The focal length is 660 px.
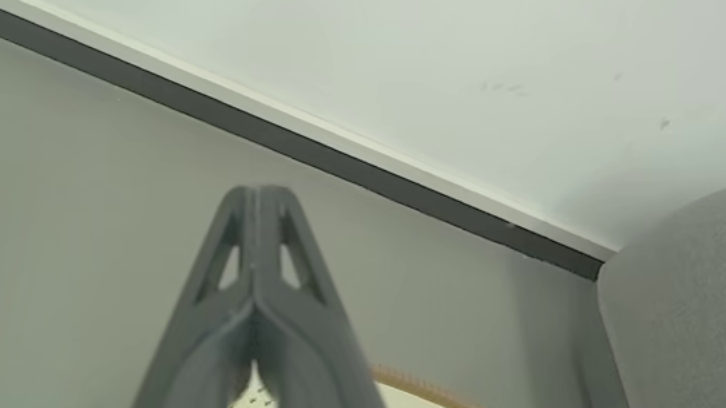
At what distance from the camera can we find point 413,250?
839 mm

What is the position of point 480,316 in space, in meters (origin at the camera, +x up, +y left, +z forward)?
(-0.135, -0.141, 0.829)

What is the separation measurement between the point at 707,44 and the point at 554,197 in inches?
9.58

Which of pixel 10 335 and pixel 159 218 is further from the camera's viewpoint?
pixel 159 218

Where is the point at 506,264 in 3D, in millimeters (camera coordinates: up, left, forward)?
(-79, -189, 916)

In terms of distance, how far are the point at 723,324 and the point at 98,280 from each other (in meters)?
0.571

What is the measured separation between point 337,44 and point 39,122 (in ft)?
1.115

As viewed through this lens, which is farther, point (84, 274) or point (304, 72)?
point (304, 72)

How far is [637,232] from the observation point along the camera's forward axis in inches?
36.07

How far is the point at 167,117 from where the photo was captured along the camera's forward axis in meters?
0.767

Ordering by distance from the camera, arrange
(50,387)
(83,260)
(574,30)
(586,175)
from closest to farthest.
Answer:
(50,387) → (83,260) → (574,30) → (586,175)

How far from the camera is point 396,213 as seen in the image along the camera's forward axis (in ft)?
2.855

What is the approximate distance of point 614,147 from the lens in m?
0.822

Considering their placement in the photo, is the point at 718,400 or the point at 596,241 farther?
the point at 596,241

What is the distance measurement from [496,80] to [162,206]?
0.397 metres

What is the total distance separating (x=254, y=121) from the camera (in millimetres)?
791

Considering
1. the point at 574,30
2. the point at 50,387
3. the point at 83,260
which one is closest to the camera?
the point at 50,387

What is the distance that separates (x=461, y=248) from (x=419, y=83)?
0.245m

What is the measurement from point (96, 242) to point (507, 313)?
0.510 metres

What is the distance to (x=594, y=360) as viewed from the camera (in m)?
0.773

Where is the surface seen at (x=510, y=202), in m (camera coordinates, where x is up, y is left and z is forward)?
(0.003, -0.186, 0.877)

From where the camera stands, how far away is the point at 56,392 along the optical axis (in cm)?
50.3

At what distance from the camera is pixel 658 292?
708 mm
